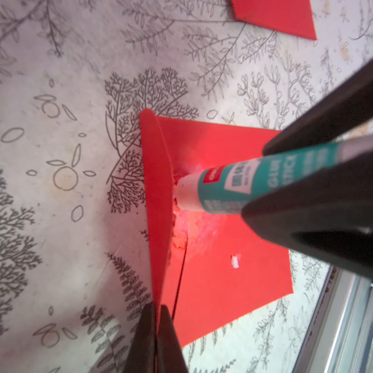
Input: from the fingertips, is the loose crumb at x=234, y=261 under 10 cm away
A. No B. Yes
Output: B
